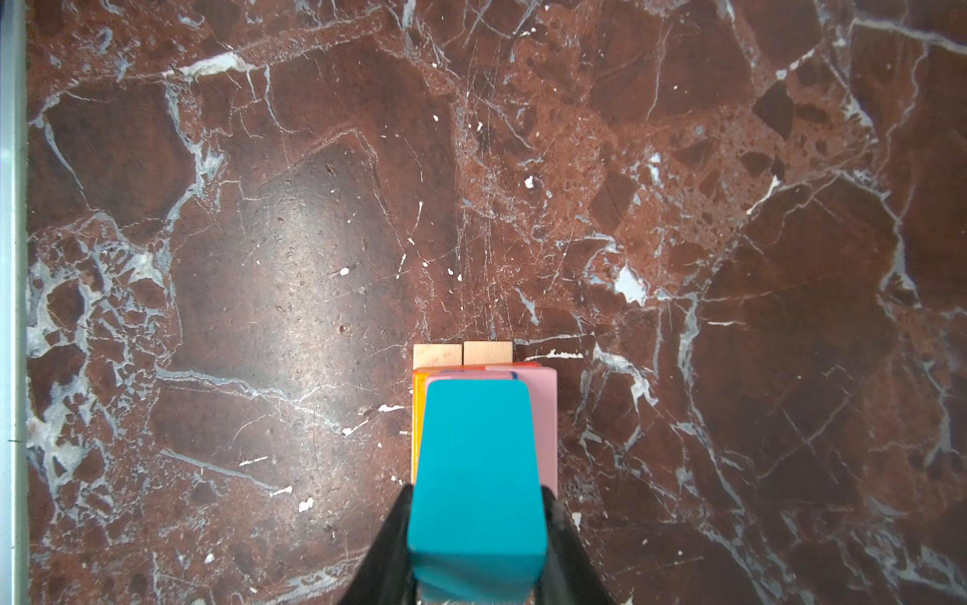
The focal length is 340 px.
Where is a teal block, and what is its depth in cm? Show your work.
Pixel: (478, 532)
Edges: (414, 490), (540, 491)
Apparent size = √((540 − 414)² + (491 − 490)²) = 126 px
Actual size ≈ 3.0 cm
Distance = focal length × actual size / apparent size = 340 × 3.0 / 126 = 8.1 cm
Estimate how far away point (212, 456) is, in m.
0.183
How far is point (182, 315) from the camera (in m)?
0.189
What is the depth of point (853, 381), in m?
0.183
